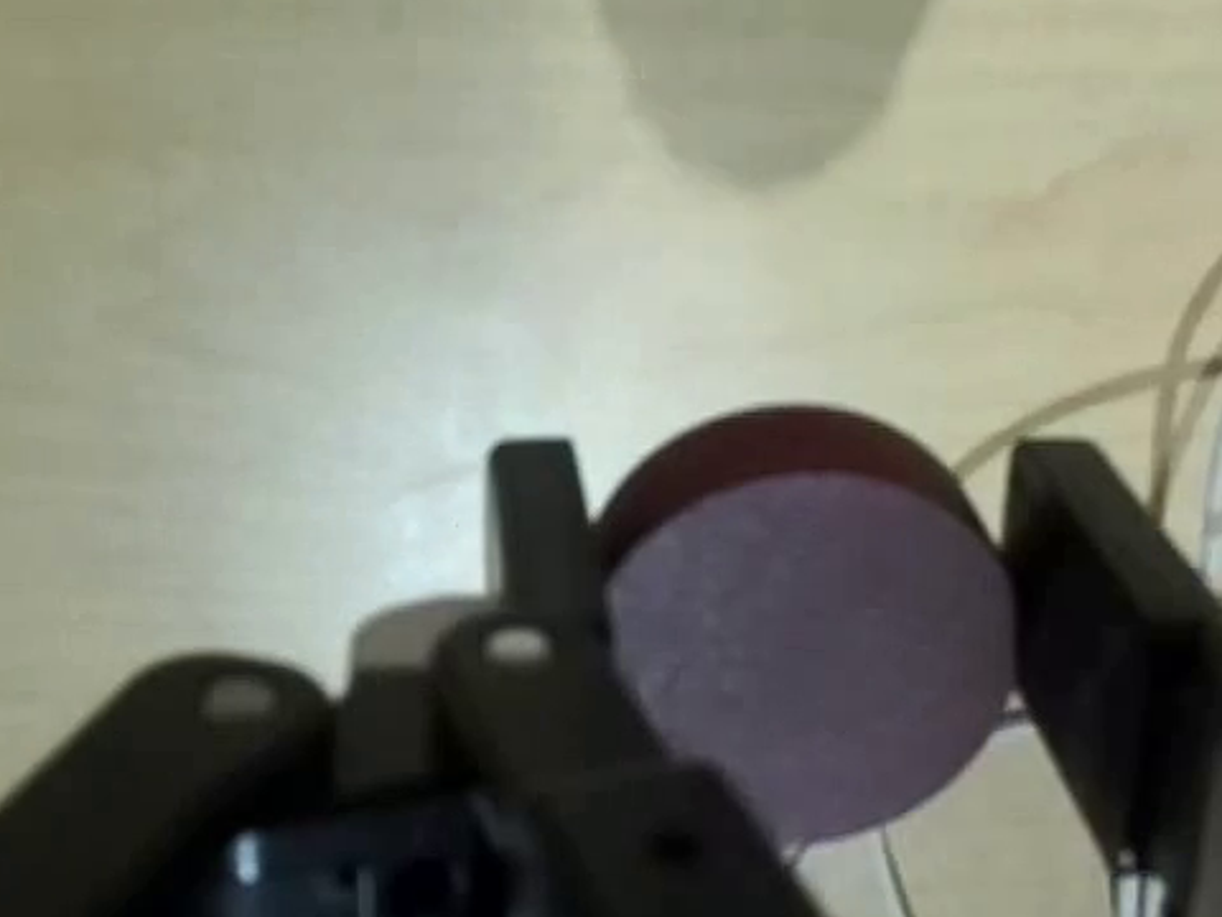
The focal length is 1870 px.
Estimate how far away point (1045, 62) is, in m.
0.269
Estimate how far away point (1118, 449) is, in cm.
29.6
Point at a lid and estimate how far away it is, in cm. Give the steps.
Location: (808, 661)
Opposite edges: (699, 426), (921, 804)
Span in the image = √((921 - 699)² + (804 - 426)²) = 438 px
Real span ≈ 3.9 cm
Depth = focal length × real span / span in the image = 1870 × 3.9 / 438 = 16.7 cm
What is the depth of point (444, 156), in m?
0.271
